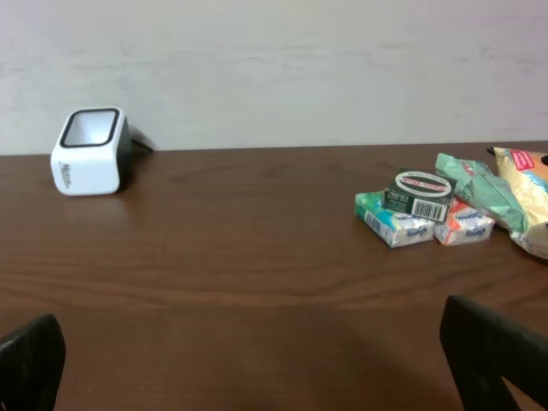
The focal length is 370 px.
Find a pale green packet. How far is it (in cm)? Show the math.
Location: (482, 188)
Edges: (438, 157), (526, 220)
Size in pixels = sqrt((526 - 438)**2 + (220 - 157)**2) = 108 px
True size ~ 11.5 cm
Distance = focal length * true size / size in pixels = 370 * 11.5 / 108 = 39.4 cm
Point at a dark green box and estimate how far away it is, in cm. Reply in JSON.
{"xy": [419, 192], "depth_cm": 37.4}
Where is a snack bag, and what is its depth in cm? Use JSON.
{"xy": [536, 171], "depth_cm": 39.9}
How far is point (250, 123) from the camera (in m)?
0.60
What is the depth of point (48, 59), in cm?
56.0
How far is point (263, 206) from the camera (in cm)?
46.5
